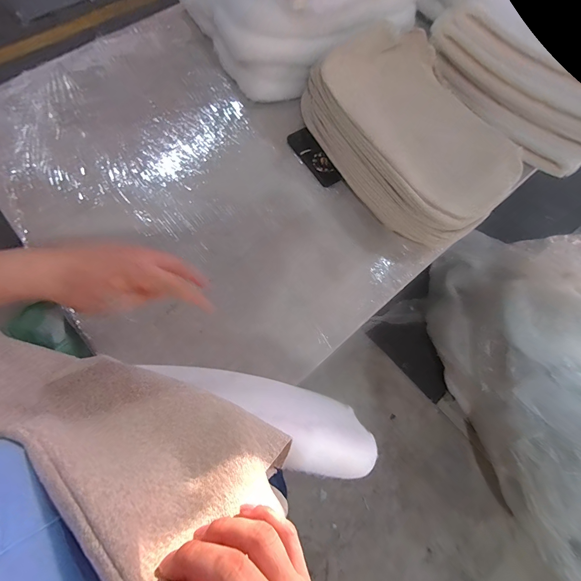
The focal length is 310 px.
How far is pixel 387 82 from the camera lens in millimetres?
654

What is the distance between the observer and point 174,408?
0.352 m

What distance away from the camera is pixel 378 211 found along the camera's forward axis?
66.2 centimetres

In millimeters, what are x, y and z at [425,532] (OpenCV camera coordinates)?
(509, 911, 1147)

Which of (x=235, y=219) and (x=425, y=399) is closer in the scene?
(x=235, y=219)

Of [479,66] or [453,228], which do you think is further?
[479,66]

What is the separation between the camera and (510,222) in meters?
1.709

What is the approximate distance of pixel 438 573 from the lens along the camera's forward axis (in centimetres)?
112.4

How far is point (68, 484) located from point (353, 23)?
2.943ft

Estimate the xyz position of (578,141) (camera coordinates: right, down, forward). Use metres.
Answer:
(0.613, -0.318, 0.649)

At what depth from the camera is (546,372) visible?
2.826 feet

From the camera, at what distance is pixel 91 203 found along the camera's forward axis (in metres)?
0.670

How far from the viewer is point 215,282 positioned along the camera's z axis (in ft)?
2.123

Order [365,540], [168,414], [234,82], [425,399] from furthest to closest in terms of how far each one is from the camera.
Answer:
[425,399]
[365,540]
[234,82]
[168,414]

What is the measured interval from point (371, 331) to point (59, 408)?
1.236 metres

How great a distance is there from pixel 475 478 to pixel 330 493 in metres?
0.567

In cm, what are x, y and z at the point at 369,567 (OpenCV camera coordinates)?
(28.8, 101.0, 111.1)

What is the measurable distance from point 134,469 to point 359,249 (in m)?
0.560

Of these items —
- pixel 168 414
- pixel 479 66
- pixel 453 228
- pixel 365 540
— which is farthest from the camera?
pixel 365 540

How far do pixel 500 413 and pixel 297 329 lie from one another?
79.9 centimetres

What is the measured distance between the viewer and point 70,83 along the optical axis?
29.57 inches

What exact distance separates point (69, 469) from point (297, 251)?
0.535m
